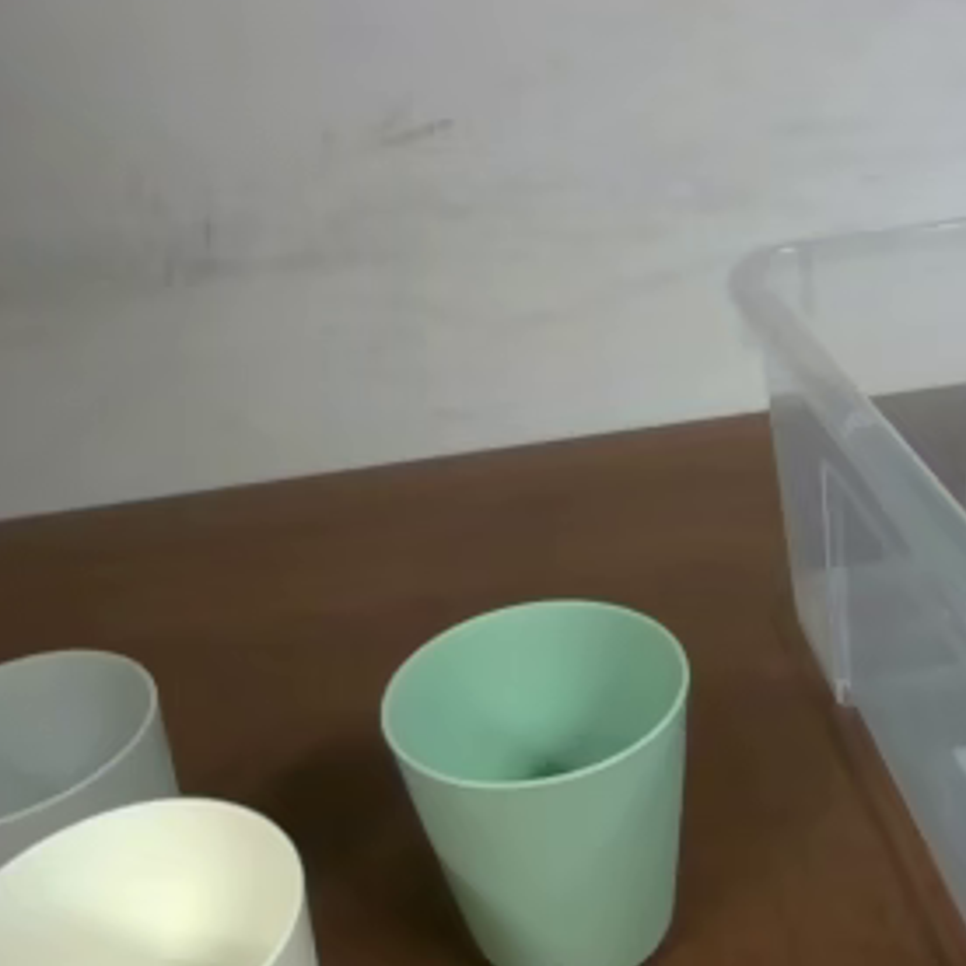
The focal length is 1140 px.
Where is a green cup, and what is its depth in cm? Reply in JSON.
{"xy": [533, 705], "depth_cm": 32.6}
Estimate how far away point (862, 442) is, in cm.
26.9
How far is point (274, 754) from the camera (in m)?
0.42
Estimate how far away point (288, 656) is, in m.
0.48
